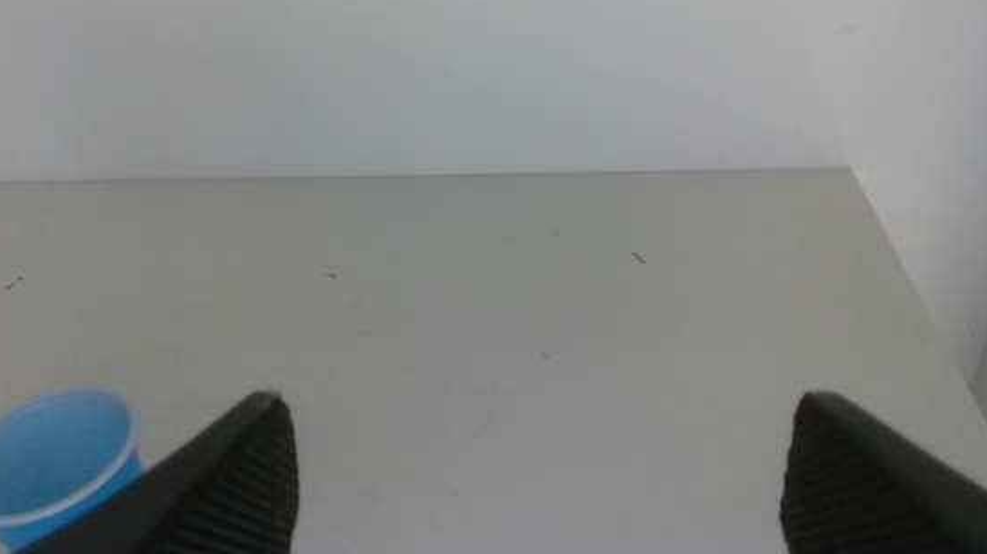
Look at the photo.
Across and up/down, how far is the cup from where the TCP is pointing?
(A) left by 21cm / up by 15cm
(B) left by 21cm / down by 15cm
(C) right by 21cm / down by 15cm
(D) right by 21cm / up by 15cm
B
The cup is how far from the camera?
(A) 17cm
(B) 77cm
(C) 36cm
C
